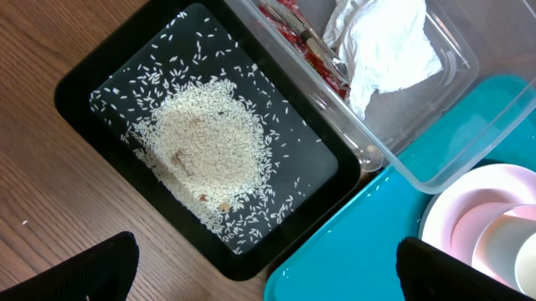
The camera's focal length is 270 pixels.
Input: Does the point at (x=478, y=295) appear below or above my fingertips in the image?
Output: Below.
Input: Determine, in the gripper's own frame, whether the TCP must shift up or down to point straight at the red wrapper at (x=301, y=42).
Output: Up.
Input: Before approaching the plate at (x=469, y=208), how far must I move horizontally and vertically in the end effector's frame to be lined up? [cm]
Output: 24.7 centimeters to the right; 13.8 centimeters down.
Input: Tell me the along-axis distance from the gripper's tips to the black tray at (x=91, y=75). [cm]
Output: 21.1 centimeters.
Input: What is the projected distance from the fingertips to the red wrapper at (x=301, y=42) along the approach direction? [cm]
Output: 22.6 centimeters.
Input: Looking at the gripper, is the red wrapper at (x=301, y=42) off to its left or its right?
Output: Right.
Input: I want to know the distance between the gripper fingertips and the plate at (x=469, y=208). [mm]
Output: 345 millimeters.
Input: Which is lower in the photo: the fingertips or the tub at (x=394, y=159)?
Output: The fingertips.
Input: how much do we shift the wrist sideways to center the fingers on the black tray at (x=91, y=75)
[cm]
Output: 18.2 centimeters to the left.
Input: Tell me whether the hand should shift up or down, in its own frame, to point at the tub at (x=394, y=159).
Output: Down.
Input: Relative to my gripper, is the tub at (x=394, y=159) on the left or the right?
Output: Right.
